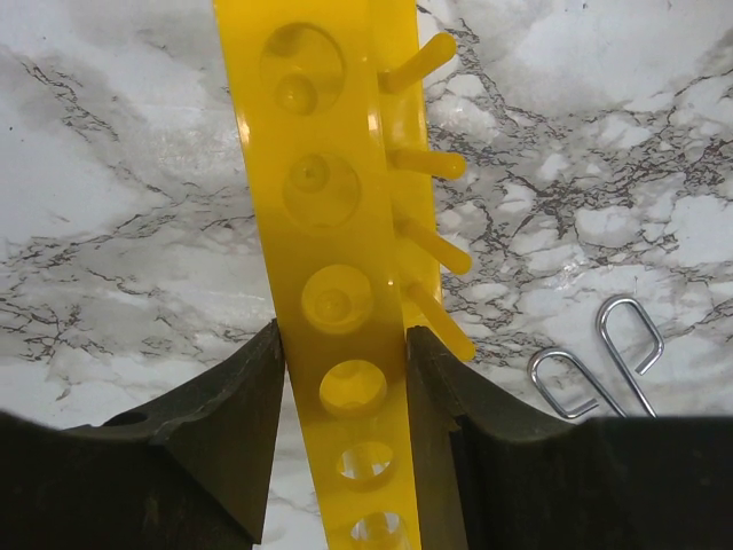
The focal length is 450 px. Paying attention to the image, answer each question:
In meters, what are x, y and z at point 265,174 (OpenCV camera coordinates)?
(-0.028, -0.028, 0.120)

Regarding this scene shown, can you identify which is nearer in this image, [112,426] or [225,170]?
[112,426]

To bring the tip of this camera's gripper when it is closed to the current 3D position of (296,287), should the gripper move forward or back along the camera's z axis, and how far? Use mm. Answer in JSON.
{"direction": "back", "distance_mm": 18}

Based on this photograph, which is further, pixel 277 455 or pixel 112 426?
pixel 277 455

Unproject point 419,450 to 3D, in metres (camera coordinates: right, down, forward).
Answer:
(0.013, 0.045, 0.118)

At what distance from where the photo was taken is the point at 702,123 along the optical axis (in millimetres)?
233

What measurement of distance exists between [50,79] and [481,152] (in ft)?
0.628

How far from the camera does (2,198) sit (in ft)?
0.635

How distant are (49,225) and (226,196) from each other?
7.9 cm

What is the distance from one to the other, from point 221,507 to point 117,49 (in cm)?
18.7

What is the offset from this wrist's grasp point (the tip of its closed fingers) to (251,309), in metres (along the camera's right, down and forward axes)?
(-0.053, -0.004, 0.077)

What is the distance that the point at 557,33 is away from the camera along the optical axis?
0.209 meters

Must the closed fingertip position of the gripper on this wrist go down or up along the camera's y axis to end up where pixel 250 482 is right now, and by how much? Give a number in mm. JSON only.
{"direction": "down", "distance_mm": 28}

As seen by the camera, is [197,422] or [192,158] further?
[192,158]

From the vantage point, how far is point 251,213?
0.212 m

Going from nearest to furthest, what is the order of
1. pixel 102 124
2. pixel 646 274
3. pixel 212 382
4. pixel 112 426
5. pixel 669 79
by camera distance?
pixel 112 426 < pixel 212 382 < pixel 102 124 < pixel 669 79 < pixel 646 274

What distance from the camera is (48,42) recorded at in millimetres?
179

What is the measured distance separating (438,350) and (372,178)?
50 millimetres

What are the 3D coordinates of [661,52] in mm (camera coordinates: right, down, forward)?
(144, -113, 219)

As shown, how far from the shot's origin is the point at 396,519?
169mm

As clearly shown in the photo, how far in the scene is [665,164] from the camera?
0.237 metres

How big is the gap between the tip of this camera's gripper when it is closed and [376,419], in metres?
0.029

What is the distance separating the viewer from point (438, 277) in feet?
0.736

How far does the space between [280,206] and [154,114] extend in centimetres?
11.1

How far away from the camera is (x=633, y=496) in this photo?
3.1cm

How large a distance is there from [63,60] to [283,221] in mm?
138

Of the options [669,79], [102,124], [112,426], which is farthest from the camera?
[669,79]
